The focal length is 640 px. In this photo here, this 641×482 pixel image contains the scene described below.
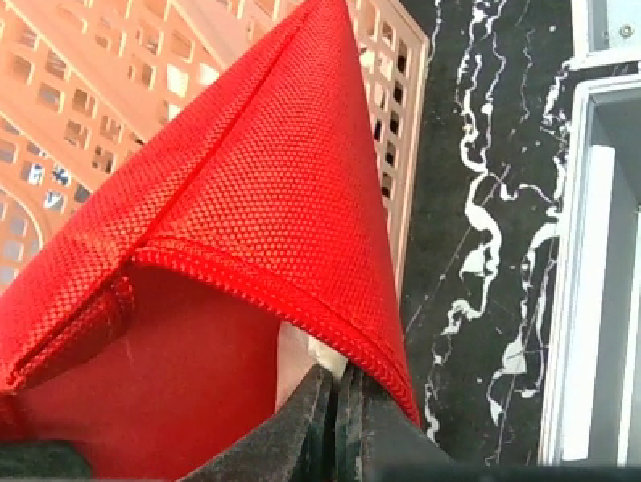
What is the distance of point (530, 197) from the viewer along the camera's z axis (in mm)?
356

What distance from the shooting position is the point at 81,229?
0.122 m

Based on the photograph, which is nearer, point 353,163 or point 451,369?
point 353,163

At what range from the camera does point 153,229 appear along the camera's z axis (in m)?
0.116

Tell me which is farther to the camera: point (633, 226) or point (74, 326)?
point (633, 226)

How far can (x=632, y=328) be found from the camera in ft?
0.970

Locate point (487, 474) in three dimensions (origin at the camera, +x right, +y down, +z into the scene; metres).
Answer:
(0.009, 0.013, 0.033)

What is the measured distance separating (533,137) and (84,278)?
0.309 meters

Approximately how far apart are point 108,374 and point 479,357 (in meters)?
0.246

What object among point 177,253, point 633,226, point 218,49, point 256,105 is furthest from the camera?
point 633,226

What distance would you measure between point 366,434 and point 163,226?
2.07 inches

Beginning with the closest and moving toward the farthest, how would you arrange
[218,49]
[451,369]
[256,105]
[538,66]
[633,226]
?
[256,105], [218,49], [633,226], [451,369], [538,66]

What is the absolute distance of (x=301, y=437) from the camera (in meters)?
0.092

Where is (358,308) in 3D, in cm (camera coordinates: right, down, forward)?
(0.7, 1.3, 12.2)

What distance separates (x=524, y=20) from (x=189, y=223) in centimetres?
34.3

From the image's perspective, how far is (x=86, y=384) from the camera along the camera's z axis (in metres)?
0.141

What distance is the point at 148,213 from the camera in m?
0.118

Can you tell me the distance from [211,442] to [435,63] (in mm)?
331

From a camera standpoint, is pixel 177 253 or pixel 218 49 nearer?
pixel 177 253

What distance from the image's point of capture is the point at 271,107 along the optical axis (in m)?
0.140

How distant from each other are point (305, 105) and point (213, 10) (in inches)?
5.89

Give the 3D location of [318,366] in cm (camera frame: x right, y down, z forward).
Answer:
(0.0, 2.7, 13.4)

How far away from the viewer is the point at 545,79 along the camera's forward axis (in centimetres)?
37.5
